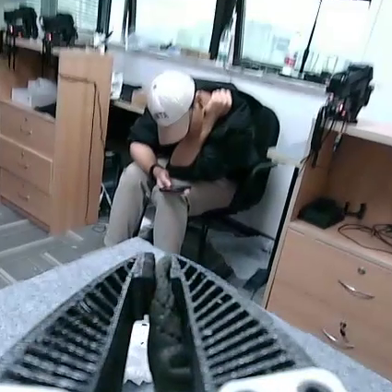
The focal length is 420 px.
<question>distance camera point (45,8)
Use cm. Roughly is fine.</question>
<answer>247 cm</answer>
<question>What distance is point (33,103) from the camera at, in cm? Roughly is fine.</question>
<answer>202 cm</answer>
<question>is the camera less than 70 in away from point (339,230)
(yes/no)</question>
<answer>yes</answer>
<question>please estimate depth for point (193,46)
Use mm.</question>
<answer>2151 mm</answer>
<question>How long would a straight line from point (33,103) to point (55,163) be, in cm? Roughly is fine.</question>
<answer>36 cm</answer>
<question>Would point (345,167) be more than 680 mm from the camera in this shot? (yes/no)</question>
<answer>yes</answer>
